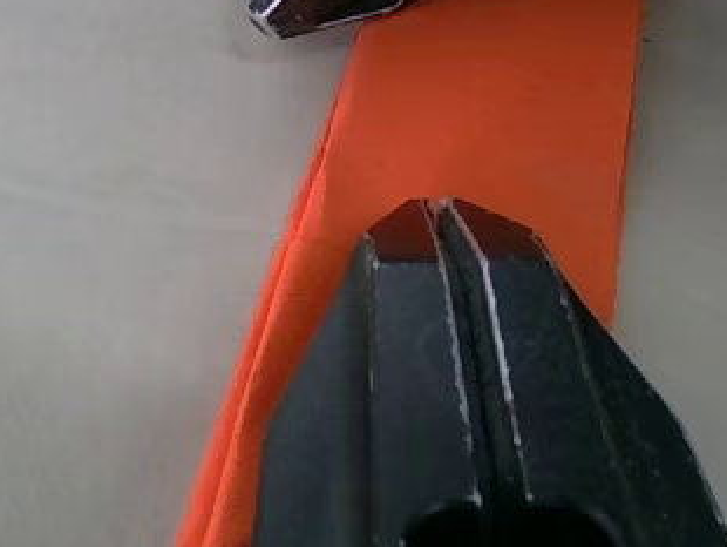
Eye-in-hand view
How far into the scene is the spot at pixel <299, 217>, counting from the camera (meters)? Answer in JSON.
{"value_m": 0.114}

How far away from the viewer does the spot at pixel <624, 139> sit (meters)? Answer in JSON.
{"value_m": 0.121}

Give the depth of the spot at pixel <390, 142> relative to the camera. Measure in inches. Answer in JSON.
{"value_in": 4.5}

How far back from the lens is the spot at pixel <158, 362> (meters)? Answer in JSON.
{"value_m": 0.110}

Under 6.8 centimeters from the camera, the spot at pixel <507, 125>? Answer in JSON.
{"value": false}

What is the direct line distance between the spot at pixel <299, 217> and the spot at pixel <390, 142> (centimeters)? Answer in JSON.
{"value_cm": 1.5}

